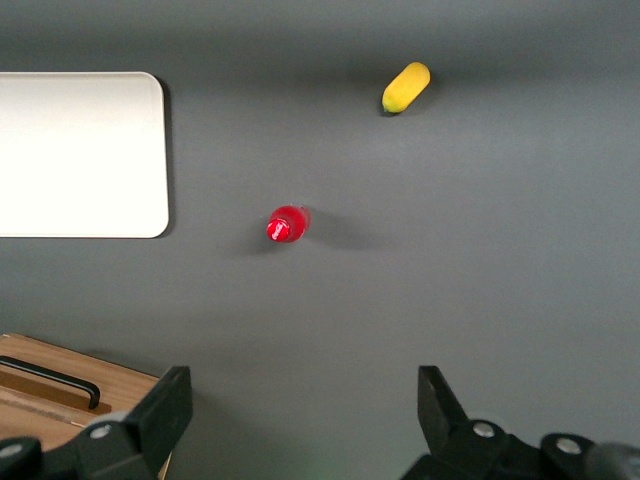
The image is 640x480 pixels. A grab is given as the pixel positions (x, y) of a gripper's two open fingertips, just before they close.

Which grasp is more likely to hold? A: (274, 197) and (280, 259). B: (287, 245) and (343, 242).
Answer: A

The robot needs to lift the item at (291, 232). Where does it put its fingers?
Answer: [[268, 201], [298, 254]]

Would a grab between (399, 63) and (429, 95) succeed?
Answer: Yes

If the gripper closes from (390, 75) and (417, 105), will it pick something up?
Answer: Yes

